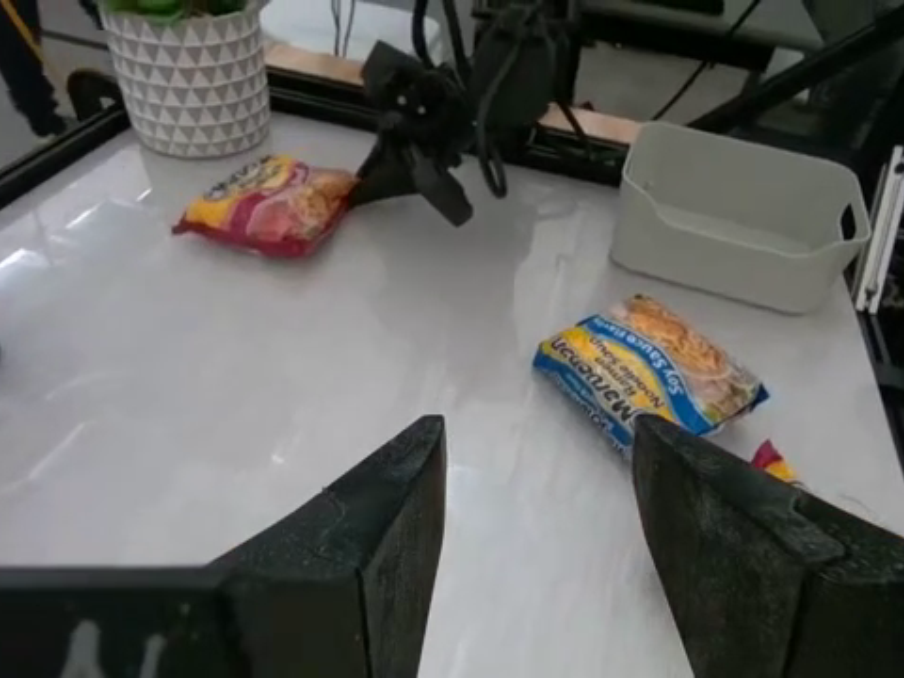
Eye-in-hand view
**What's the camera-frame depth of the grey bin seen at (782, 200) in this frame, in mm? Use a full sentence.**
Measured from the camera, the grey bin seen at (782, 200) is 566 mm away.

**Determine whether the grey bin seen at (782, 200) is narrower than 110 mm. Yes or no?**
no

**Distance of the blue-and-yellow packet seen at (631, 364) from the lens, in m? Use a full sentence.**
The estimated depth of the blue-and-yellow packet seen at (631, 364) from the camera is 0.408 m.

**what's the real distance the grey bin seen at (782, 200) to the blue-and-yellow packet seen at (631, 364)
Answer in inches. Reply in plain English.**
Straight-line distance, the grey bin seen at (782, 200) to the blue-and-yellow packet seen at (631, 364): 11.0 in.

